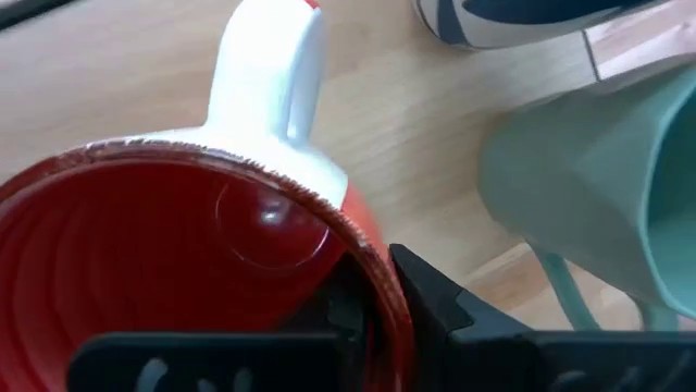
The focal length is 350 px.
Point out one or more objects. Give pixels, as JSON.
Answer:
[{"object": "white handle", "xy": [273, 65]}]

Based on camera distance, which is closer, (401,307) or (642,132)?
(401,307)

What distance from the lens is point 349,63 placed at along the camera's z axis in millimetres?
169

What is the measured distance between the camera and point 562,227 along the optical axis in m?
0.131

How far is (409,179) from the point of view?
7.24 inches

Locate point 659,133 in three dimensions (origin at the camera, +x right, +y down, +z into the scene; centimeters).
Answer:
(8.3, -1.8, 9.3)

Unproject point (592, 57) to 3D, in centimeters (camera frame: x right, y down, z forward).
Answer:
(13.4, -7.9, 19.4)

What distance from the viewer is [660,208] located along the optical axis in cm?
15.0

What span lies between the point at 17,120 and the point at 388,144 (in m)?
0.161

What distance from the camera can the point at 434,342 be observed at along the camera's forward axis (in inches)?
2.51

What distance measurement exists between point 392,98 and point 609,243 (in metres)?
0.110

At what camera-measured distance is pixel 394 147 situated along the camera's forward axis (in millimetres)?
180

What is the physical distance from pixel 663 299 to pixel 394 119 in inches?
4.89

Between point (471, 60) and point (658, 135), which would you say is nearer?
point (658, 135)

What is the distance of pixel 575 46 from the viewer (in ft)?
0.625

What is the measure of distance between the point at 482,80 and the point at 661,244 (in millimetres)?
108

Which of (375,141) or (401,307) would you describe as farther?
(375,141)

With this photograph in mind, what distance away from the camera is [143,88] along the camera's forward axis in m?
0.153
